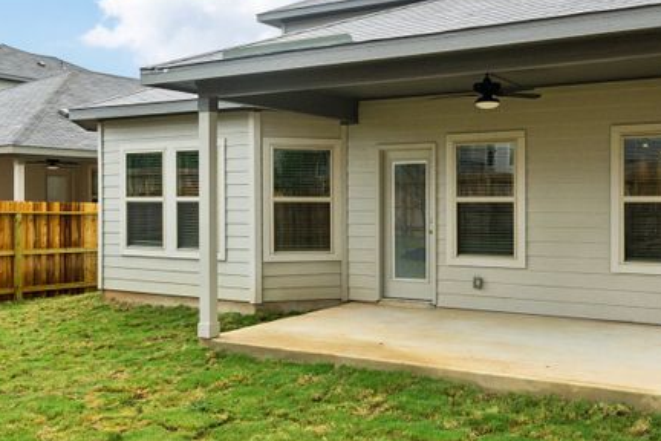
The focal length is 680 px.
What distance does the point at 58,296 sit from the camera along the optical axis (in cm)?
1215

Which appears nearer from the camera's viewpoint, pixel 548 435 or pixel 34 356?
pixel 548 435

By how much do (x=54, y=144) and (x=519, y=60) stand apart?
468 inches

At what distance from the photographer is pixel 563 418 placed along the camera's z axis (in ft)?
15.6

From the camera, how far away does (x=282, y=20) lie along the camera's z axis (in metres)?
12.7

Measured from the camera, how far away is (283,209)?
9.01 metres

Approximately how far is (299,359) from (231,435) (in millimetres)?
1682

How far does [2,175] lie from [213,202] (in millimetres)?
12673

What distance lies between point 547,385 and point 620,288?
259 centimetres

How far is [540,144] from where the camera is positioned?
298 inches

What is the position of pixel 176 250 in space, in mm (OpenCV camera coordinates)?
(-2100, 389, 9785)

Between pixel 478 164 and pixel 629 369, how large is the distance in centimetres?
332

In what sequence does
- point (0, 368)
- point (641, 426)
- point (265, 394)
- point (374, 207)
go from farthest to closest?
point (374, 207), point (0, 368), point (265, 394), point (641, 426)

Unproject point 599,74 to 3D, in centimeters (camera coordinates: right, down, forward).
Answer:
(282, -153, 687)

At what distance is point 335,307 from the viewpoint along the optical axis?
896 cm

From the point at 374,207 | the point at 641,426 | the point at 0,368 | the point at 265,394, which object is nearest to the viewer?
the point at 641,426

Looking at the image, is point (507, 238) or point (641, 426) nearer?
point (641, 426)

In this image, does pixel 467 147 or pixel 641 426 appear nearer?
pixel 641 426

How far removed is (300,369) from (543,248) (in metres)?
3.18

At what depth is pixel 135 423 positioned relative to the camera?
17.1 feet

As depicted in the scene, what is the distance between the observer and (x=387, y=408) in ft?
17.1

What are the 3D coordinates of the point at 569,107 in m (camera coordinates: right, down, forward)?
(2.68, -1.26, 7.37)

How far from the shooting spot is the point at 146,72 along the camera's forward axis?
282 inches
